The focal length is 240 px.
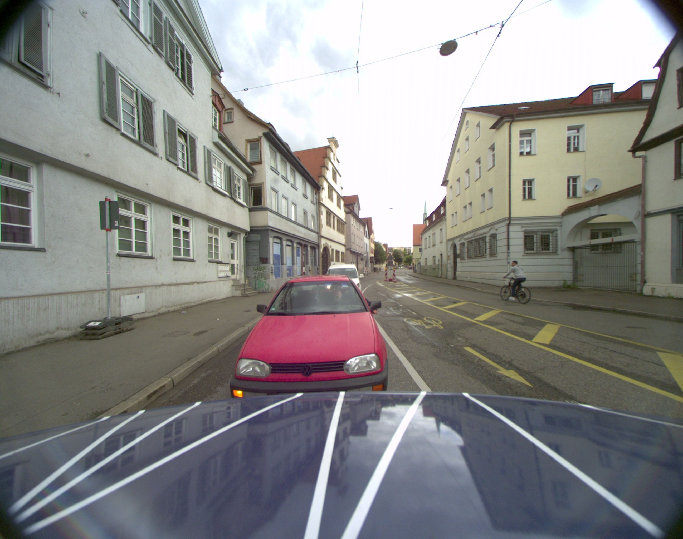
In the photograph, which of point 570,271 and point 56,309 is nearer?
point 56,309

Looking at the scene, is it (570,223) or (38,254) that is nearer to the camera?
(38,254)

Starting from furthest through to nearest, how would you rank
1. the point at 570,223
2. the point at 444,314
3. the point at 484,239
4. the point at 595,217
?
the point at 484,239 → the point at 570,223 → the point at 595,217 → the point at 444,314

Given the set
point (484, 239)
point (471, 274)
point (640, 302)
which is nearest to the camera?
point (640, 302)

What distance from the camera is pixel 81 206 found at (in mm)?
5340

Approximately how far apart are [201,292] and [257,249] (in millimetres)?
5356

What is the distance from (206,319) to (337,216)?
24245 mm

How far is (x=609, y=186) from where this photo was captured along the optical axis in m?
14.5

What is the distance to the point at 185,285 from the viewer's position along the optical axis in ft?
28.5

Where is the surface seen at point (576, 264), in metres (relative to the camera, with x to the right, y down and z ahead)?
(14.34, -0.50, 14.73)

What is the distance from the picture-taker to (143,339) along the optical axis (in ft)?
17.9

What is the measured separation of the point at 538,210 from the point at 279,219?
16.5m

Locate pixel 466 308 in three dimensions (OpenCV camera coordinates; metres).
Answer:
(4.81, 1.41, 9.36)

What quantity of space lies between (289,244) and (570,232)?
17872 millimetres

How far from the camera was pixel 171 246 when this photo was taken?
27.2 feet

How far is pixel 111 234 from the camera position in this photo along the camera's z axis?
5.19 meters

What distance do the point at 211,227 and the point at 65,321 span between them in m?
6.31

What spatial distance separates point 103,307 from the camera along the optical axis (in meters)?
5.17

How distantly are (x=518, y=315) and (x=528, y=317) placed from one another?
10.4 inches

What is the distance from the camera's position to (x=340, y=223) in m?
32.0

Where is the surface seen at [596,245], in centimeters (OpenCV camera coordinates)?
(1368, -146, 1295)

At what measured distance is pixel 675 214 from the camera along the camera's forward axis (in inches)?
373

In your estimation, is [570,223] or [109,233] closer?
[109,233]
